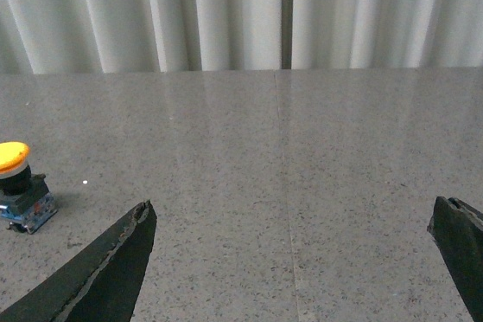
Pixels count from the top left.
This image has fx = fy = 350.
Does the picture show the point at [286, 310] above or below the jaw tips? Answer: below
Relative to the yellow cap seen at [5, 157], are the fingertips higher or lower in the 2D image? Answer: lower
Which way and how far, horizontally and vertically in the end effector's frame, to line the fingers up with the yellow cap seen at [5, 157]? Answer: left: 21.1 cm / down: 8.5 cm
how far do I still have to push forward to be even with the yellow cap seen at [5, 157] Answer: 15.2 cm
